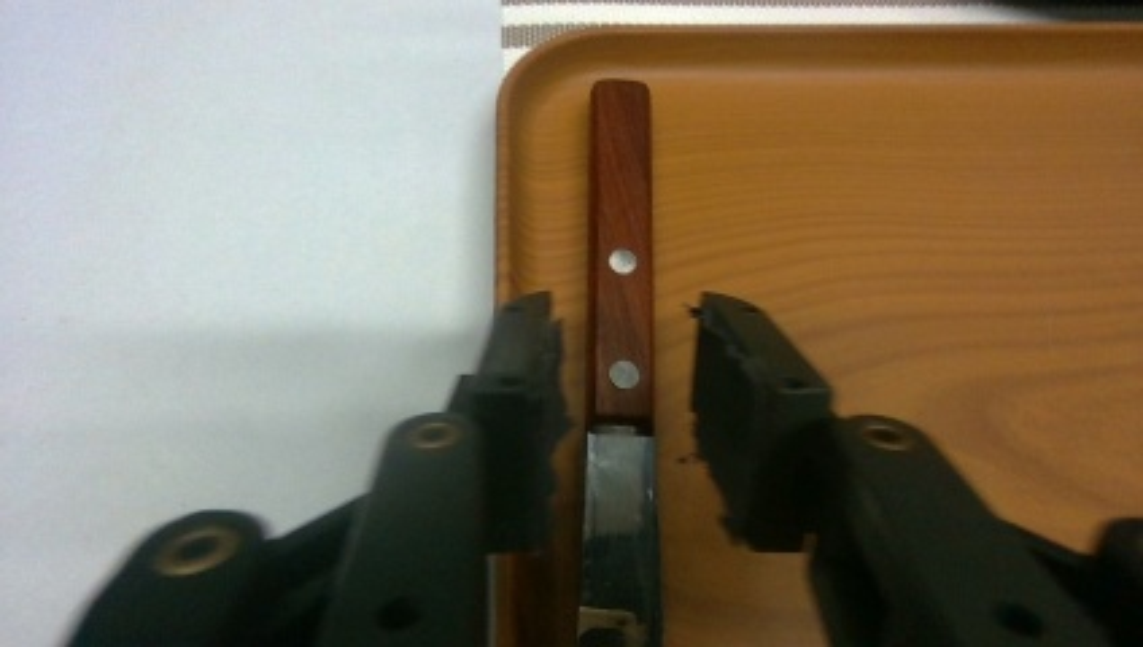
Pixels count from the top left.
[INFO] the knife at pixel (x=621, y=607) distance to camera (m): 0.082
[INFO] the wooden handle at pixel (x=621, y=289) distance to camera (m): 0.127
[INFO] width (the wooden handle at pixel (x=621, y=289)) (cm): 1.3
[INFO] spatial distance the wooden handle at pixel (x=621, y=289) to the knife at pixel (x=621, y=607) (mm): 66
